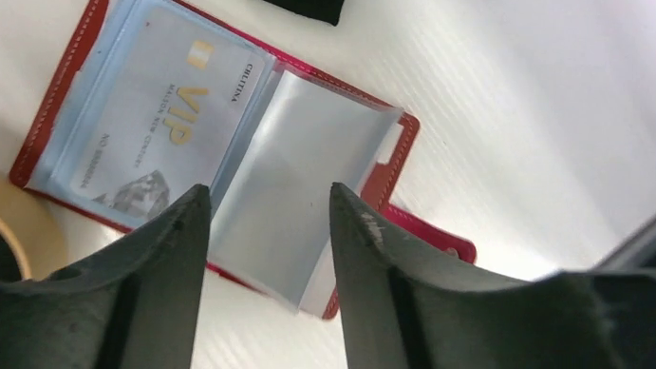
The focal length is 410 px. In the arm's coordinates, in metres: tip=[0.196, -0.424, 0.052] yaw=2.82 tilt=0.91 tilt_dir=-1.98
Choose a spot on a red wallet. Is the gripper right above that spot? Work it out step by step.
Red wallet: pixel (69, 74)
Spot straight below the gripper: (261, 186)
Offset right in the picture ≈ -0.083 m
Offset up in the picture ≈ 0.048 m
Picture right, in the arm's axes = (cos(yaw), sin(yaw)) = (cos(2.82), sin(2.82)) = (-0.949, 0.316)
Picture up, in the arm's axes = (-sin(yaw), cos(yaw)) = (-0.316, -0.949)
Move = offset right × picture right + offset up × picture up = -0.083 × (-0.949, 0.316) + 0.048 × (-0.316, -0.949) = (0.064, -0.072) m
Target = tip + move = (0.196, -0.424) + (0.064, -0.072) = (0.260, -0.496) m
Distance to move = √(0.064² + (-0.072)²) = 0.096 m
Lined up (within 0.02 m)? 0.096 ≥ 0.02, so no
